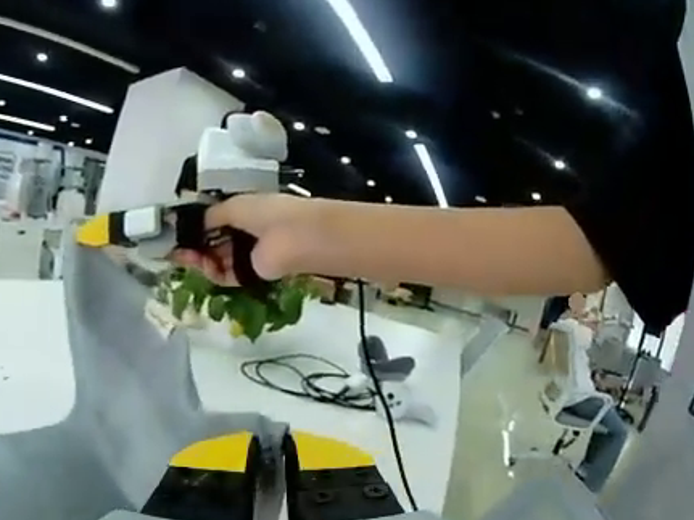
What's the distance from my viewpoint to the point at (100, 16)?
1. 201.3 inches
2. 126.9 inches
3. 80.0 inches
3.
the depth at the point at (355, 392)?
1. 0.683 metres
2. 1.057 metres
1.
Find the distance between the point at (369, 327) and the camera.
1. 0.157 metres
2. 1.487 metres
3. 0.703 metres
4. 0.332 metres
2.
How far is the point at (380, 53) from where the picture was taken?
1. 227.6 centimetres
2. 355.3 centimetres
1.
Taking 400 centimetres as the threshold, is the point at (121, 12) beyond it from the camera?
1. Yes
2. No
2.
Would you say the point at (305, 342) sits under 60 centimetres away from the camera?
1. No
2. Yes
1.
